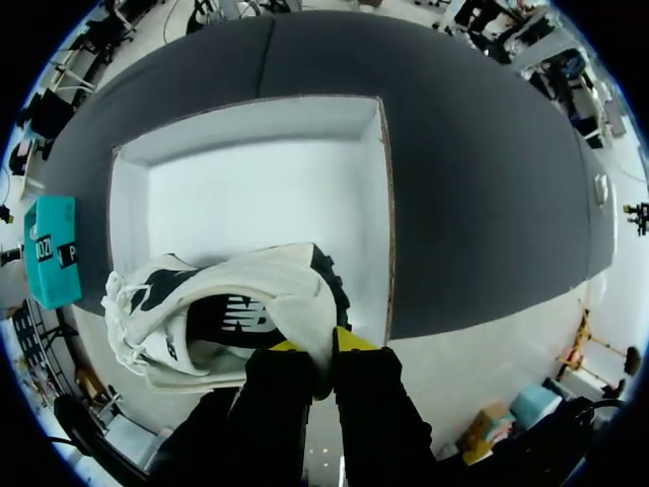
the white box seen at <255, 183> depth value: 0.284m
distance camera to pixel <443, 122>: 0.283m
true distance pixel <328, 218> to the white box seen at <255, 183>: 0.117m
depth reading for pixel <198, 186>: 0.281m
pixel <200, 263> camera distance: 0.292m
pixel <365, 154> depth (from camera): 0.285m
